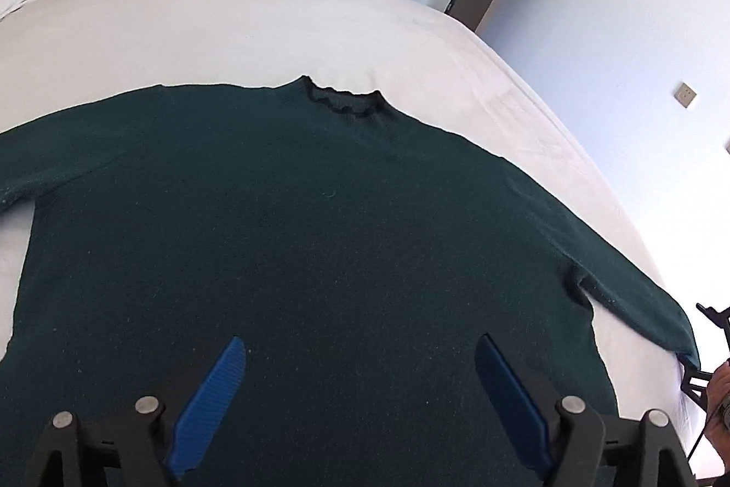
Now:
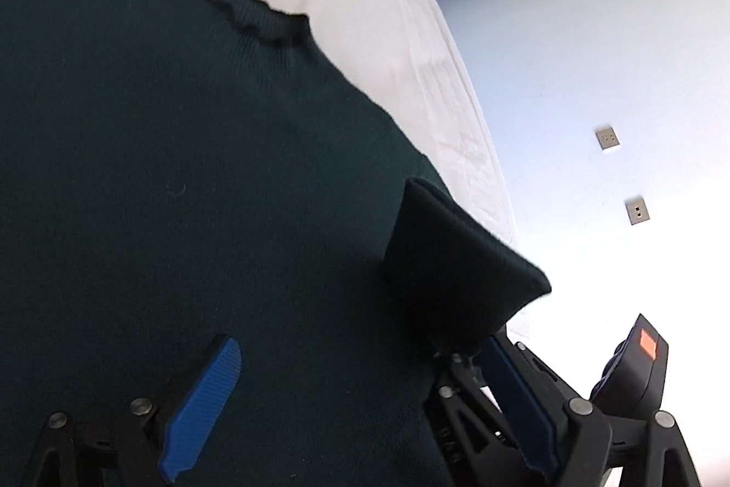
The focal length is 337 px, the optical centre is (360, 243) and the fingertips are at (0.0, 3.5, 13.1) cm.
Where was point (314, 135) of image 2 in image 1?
[410, 158]
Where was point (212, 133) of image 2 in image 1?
[343, 165]
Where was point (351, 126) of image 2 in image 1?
[436, 149]
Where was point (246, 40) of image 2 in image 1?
[346, 116]
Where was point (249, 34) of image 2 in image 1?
[346, 112]
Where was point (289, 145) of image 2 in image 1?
[394, 165]
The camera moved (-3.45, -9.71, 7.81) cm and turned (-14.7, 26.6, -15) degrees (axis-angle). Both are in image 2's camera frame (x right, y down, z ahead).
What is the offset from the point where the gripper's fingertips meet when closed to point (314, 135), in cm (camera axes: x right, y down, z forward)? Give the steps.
Same point in image 1: (410, 158)
Lens distortion: small
Without the rotation = (410, 158) rotated by (14.7, -26.6, 15) degrees = (284, 50)
Shift in y = 50 − 135 = -85 px
Pixels from centre = 50 − 243 = -193 px
Depth = (focal length × move down − pixels from centre × move ahead) ÷ shift = (337 × (-9.71) − (-193) × 7.81) ÷ (-85) = (-3272.27 − (-1507.33)) ÷ (-85) = -1764.94 ÷ (-85) = 20.8 cm
Right of the camera ≈ -2.9 cm
Down from the camera ≈ -6.9 cm
From the fingertips = (right, down, depth) − fingertips = (-2.9, -6.9, 20.8) − (0.0, 3.5, 13.1) = (-2.9, -10.4, 7.7) cm
Between the fingers? no
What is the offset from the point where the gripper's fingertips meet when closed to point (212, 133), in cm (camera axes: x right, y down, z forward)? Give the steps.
Same point in image 1: (343, 165)
Lens distortion: too large to triangulate
Depth ≈ 15.0 cm
Right of the camera ≈ -7.3 cm
Down from the camera ≈ -5.5 cm
From the fingertips = (right, down, depth) − fingertips = (-7.3, -5.5, 15.0) − (0.0, 3.5, 13.1) = (-7.3, -9.0, 1.9) cm
Between the fingers? no
